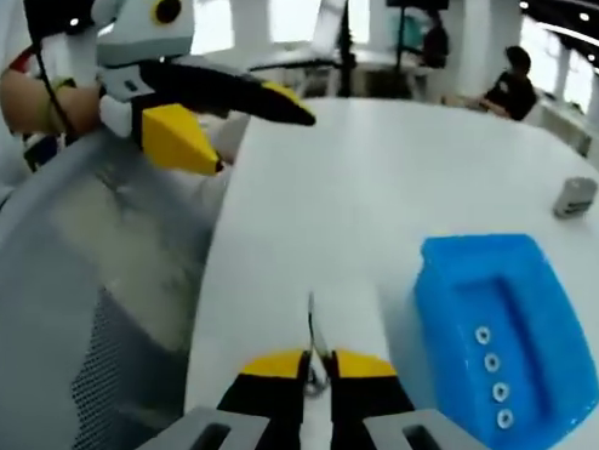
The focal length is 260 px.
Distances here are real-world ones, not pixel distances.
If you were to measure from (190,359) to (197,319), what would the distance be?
35mm

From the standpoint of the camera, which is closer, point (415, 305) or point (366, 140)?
point (415, 305)

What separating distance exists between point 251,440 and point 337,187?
0.967ft

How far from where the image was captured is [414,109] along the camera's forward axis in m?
0.589

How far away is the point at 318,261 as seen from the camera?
0.230 metres

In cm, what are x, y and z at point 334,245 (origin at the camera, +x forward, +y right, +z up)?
(24.2, 3.3, -2.0)

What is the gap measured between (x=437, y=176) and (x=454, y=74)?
4.038m

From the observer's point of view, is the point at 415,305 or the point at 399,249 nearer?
the point at 415,305

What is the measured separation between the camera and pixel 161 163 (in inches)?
4.34

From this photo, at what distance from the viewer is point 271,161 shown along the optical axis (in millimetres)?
375

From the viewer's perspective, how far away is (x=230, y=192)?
320 mm

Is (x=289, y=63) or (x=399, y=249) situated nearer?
(x=399, y=249)

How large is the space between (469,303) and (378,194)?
0.558 feet

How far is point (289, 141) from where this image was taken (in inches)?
16.95

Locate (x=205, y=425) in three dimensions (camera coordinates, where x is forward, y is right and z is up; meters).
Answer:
(0.048, -0.025, -0.051)

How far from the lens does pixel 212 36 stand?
2.897 meters

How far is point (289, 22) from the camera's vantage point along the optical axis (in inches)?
109.99

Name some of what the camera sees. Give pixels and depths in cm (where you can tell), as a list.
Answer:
- tweezers (313, 332)
- blue container (560, 340)
- grey mesh chair (70, 314)
- white worktop (386, 180): 32.6 cm
